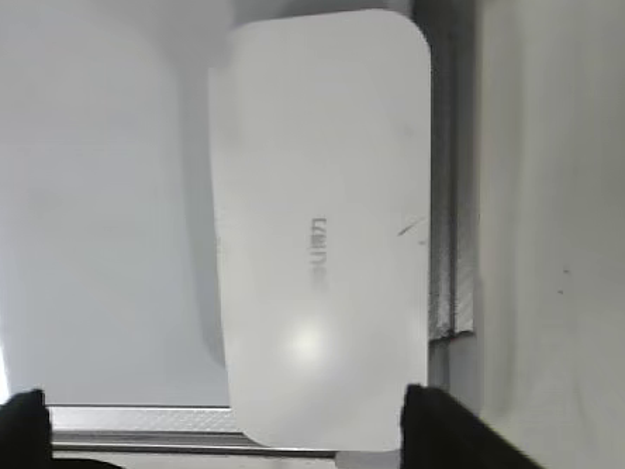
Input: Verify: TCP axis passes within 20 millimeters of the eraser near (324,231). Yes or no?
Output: no
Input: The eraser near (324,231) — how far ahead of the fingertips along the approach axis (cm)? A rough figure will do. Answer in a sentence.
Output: Moving straight along its axis, the tool tip reaches the level of the eraser near (324,231) after 9 centimeters.
